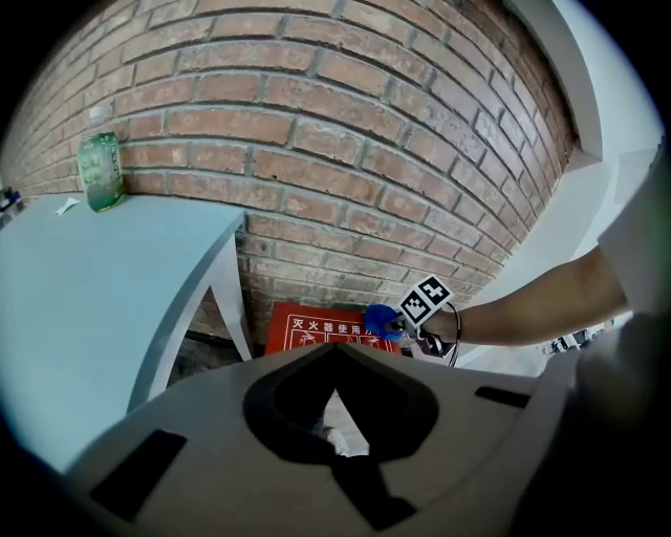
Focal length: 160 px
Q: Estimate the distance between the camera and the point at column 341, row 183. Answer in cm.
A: approximately 26.5 centimeters
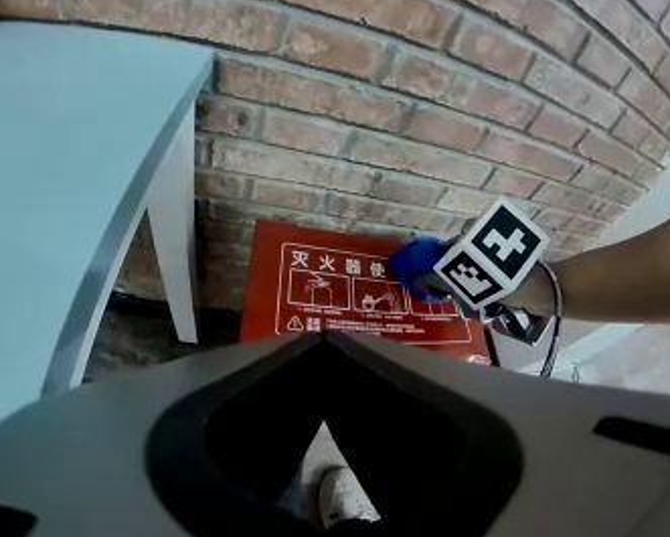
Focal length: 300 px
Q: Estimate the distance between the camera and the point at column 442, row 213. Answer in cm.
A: approximately 52.5 centimeters
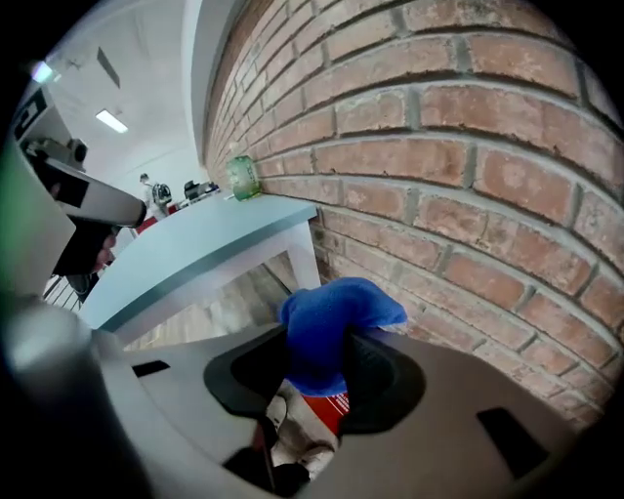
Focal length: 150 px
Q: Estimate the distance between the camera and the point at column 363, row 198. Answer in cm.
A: approximately 21.8 centimeters
